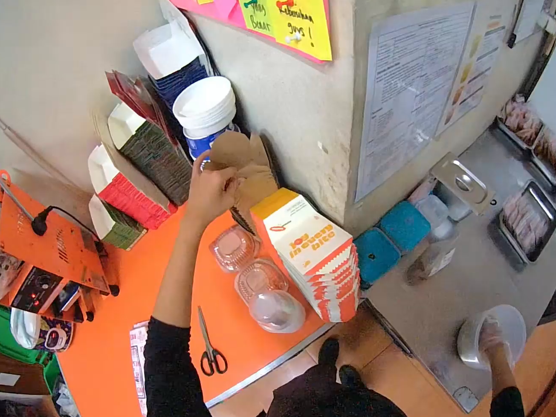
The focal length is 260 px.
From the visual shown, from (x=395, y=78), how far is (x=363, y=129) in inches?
2.59

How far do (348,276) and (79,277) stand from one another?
0.757m

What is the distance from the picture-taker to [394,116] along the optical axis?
0.912 ft

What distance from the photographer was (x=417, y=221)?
58.9 cm

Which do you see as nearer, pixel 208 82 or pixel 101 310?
pixel 208 82

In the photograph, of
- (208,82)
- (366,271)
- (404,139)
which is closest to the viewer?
(404,139)

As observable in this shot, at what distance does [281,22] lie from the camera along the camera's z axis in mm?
191

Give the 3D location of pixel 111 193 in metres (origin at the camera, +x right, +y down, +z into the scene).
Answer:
(-0.459, -0.046, 0.616)

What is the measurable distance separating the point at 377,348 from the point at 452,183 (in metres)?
0.981

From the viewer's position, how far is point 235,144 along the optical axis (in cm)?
58.7

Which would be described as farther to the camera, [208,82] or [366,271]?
[366,271]

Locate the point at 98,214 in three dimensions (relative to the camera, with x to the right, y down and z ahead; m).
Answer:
(-0.623, 0.010, 0.749)

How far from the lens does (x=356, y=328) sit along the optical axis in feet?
4.139

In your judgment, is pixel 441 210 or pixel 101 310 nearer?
pixel 441 210

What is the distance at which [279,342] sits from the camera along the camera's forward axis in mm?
766

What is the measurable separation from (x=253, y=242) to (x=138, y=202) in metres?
0.370

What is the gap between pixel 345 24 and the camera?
0.151m

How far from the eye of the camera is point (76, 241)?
0.698 metres

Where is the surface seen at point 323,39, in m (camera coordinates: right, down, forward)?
(0.032, -0.131, 0.169)

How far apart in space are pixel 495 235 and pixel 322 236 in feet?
1.986

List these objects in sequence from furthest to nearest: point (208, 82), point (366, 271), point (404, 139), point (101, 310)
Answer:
1. point (101, 310)
2. point (366, 271)
3. point (208, 82)
4. point (404, 139)

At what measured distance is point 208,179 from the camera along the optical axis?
0.421 m

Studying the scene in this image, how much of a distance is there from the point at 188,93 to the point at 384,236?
0.553 metres
